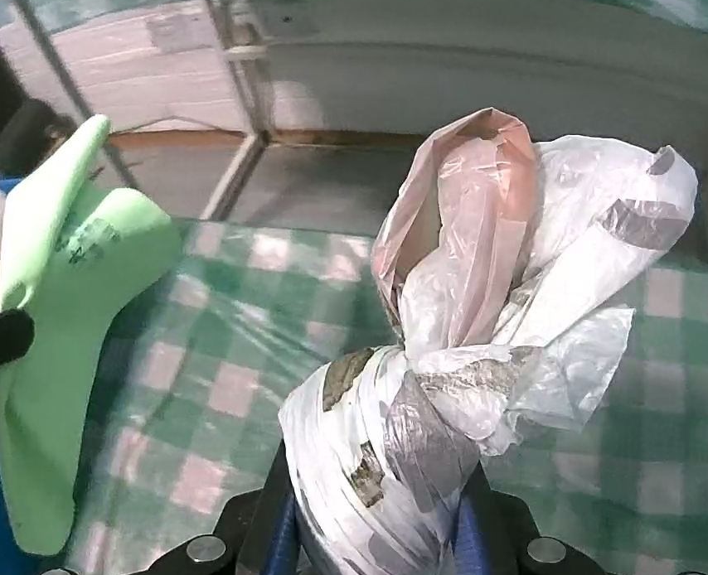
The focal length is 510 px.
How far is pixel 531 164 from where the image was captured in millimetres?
97

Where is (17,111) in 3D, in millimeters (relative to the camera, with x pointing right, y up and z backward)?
(-826, 447, -1008)

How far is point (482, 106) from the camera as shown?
84.4 centimetres

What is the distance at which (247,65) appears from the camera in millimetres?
895

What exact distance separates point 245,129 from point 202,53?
190mm

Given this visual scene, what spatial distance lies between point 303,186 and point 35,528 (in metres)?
0.862

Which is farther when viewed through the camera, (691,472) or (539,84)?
(539,84)

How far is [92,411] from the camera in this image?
0.347 m

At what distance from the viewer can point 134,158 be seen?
1.127 meters

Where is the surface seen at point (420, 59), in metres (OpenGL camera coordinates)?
(0.108, 0.385, -0.795)

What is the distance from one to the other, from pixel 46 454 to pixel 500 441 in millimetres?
181

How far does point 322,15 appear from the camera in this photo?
30.14 inches

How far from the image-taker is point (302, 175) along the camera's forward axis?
98.6 centimetres

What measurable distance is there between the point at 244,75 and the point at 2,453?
892 mm

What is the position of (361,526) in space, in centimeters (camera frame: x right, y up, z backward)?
(0.1, -4.3, -8.6)

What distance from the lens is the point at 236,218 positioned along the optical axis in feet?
3.136

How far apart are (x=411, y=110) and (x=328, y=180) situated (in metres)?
0.205

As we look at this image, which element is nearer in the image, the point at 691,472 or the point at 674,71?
the point at 691,472

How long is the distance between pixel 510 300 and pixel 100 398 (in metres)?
0.348

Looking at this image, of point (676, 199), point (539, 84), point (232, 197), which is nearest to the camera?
point (676, 199)

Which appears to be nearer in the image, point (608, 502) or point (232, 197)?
point (608, 502)

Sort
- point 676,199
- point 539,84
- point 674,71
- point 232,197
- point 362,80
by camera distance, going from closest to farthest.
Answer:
point 676,199 → point 674,71 → point 539,84 → point 362,80 → point 232,197

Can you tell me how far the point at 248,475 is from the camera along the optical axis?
1.015 ft
